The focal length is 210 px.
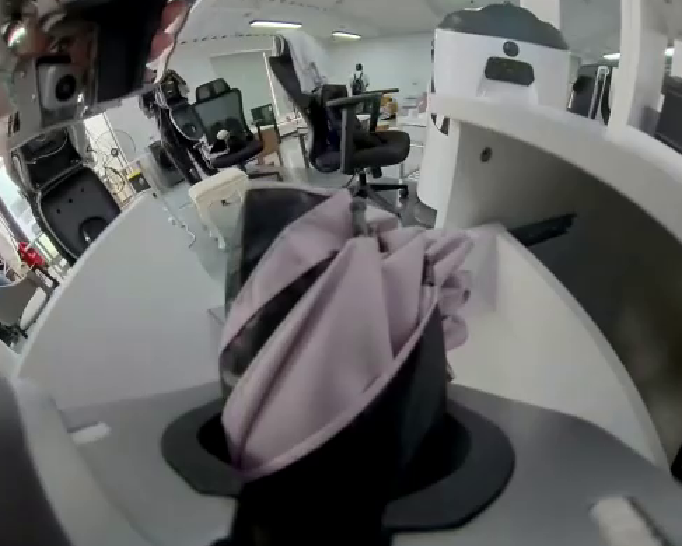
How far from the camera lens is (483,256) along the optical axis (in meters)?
0.19

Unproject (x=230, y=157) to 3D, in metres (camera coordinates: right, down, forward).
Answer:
(-1.089, -1.145, 1.789)

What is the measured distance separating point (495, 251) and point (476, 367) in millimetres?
111

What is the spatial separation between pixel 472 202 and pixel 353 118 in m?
0.90

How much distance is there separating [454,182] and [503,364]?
0.17m

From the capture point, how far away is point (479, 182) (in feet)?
0.54

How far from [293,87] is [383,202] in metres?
0.90

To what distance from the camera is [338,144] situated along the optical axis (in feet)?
3.60

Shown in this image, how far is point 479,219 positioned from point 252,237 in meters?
0.21

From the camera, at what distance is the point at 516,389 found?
142mm

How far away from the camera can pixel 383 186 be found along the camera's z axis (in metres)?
1.48

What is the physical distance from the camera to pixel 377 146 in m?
1.06

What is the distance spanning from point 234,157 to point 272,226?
90.81 inches

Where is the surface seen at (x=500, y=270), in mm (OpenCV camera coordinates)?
(157, -2, 181)

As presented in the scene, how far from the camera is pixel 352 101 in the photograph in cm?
74.0

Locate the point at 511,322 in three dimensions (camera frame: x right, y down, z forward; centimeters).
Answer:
(17.1, 5.0, 17.7)

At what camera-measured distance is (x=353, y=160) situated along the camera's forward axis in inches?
39.62

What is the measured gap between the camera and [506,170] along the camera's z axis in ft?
0.52
